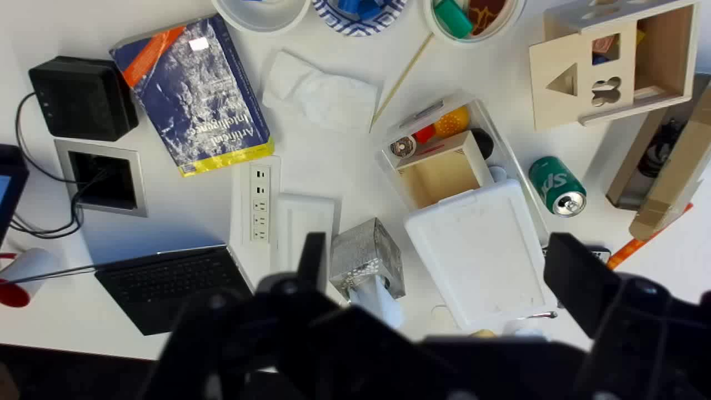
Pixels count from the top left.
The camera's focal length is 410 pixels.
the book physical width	18.6cm
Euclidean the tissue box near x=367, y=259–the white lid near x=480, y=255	20.5cm
